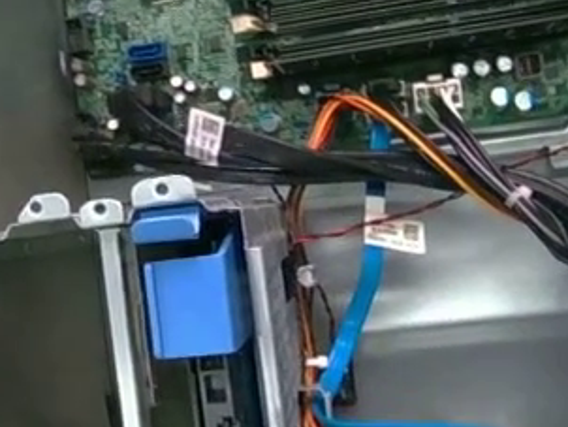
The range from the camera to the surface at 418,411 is 14 in.
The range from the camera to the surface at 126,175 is 13 in.
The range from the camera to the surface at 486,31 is 12 in.
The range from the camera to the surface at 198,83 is 13 in.
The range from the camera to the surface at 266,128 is 13 in.
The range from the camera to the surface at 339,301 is 14 in.
